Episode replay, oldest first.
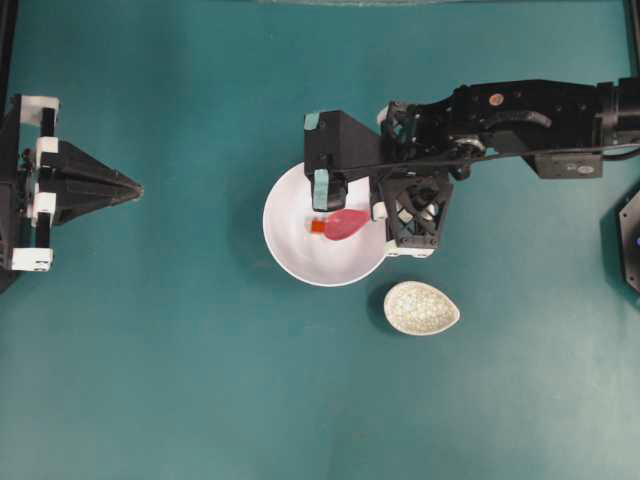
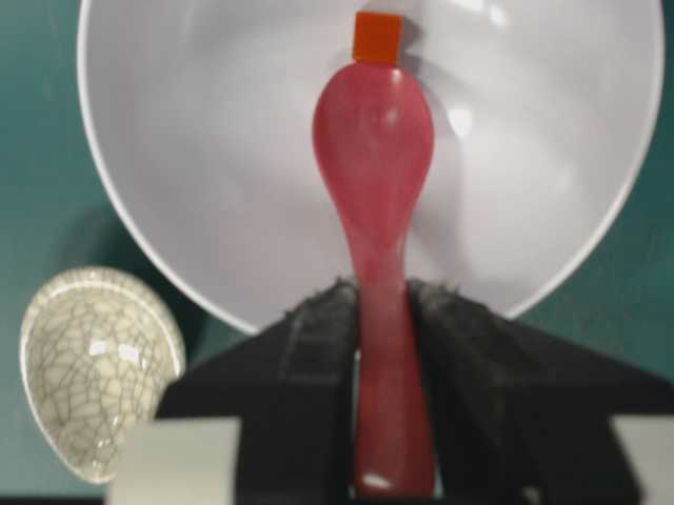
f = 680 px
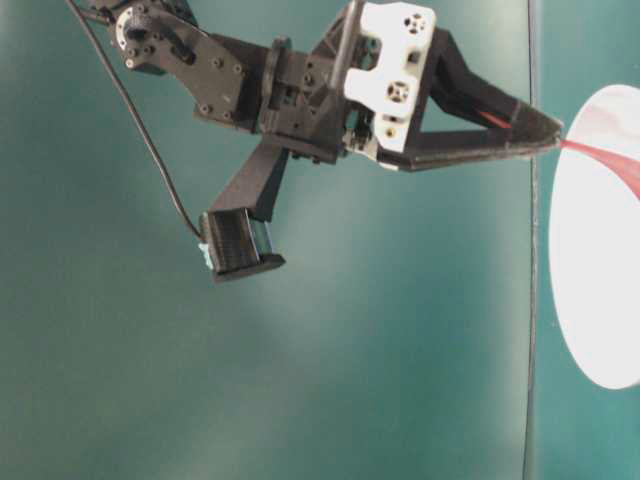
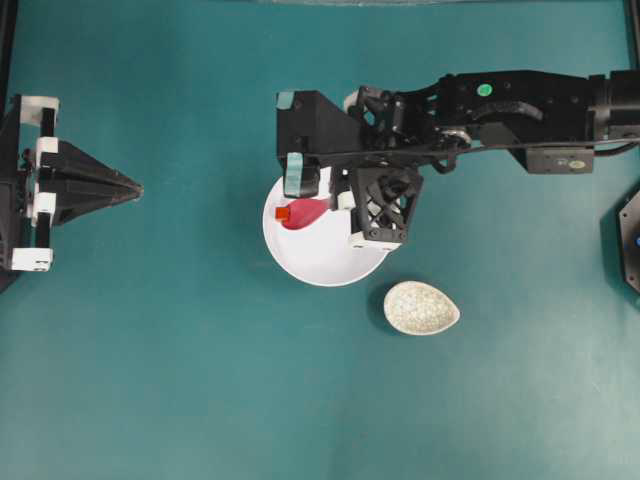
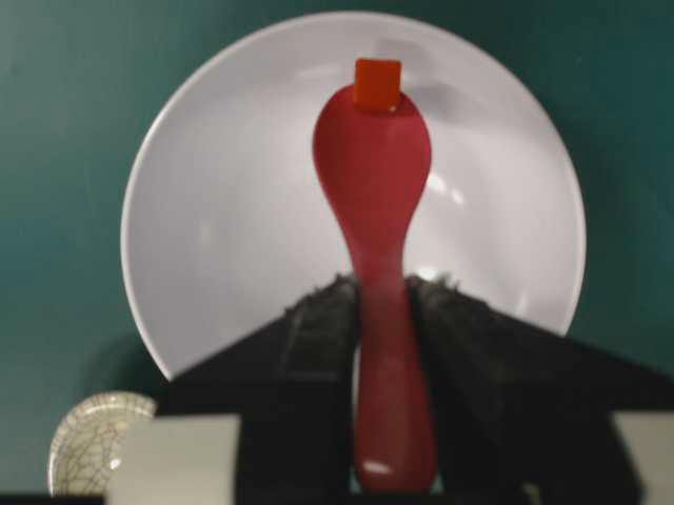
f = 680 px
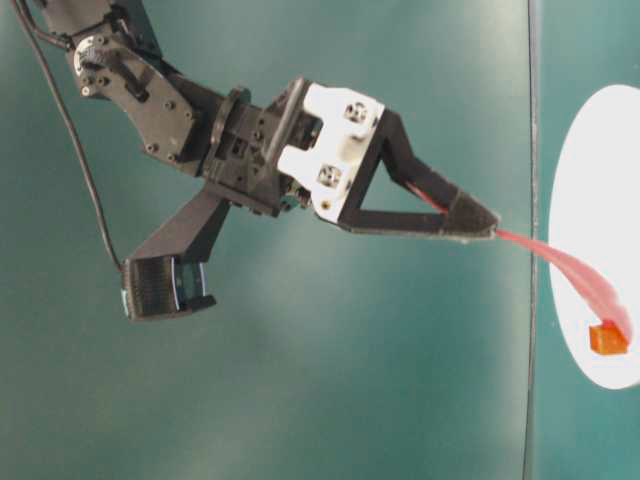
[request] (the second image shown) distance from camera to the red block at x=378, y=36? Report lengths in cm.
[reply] around 20.5 cm
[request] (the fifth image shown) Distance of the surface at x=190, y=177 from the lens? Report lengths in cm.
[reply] around 25.0 cm
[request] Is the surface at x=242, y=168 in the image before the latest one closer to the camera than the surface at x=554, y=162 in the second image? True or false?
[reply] false
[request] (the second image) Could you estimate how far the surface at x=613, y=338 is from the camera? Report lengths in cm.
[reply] around 26.8 cm
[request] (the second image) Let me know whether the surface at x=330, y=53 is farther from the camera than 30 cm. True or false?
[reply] false
